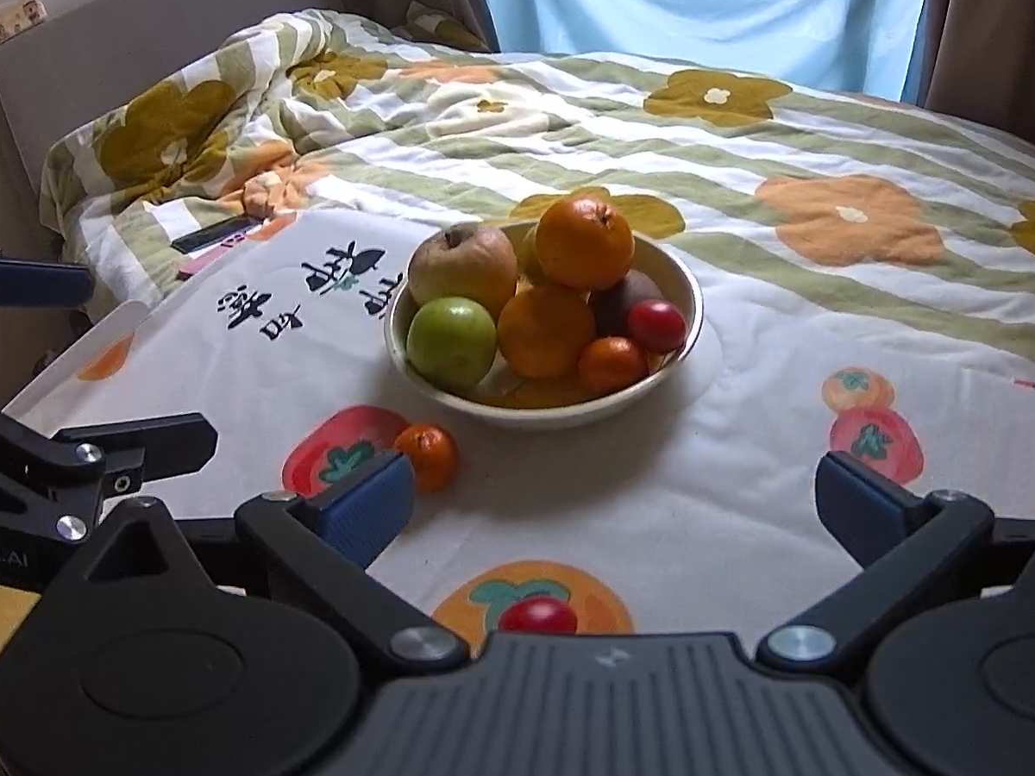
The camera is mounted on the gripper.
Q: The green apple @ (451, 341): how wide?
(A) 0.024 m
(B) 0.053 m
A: (B)
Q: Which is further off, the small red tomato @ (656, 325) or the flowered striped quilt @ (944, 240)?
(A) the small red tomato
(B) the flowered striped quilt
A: (B)
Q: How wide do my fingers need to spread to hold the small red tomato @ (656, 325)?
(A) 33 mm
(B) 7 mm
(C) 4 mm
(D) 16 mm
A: (A)
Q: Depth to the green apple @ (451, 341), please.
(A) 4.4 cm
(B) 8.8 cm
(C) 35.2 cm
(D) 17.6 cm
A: (C)
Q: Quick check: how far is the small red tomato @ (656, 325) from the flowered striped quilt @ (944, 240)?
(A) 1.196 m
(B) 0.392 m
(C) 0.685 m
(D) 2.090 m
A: (C)
